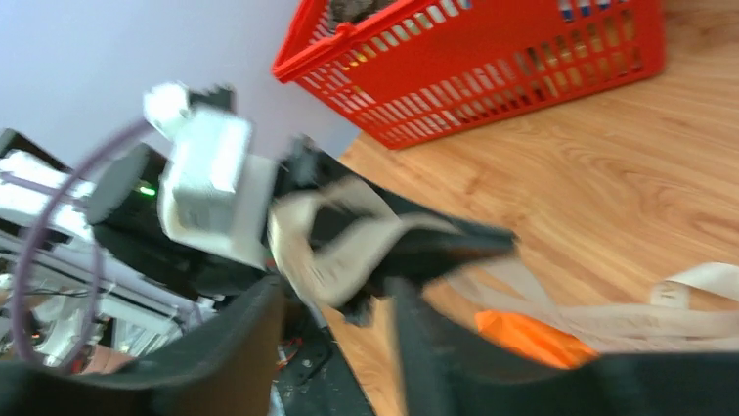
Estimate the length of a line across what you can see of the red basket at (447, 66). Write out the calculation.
Actual size ≈ 44.2 cm
Opposite edges: (275, 74), (652, 74)
Size in the image = 652 - 275 = 377 px
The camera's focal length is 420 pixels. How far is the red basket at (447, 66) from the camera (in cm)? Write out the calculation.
Depth = focal length * actual size / size in the image = 420 * 44.2 / 377 = 49.2 cm
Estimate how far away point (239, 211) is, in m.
0.191
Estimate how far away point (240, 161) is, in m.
0.165
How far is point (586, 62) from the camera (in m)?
0.449
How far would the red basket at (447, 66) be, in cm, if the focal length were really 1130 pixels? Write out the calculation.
Depth = focal length * actual size / size in the image = 1130 * 44.2 / 377 = 132.5 cm
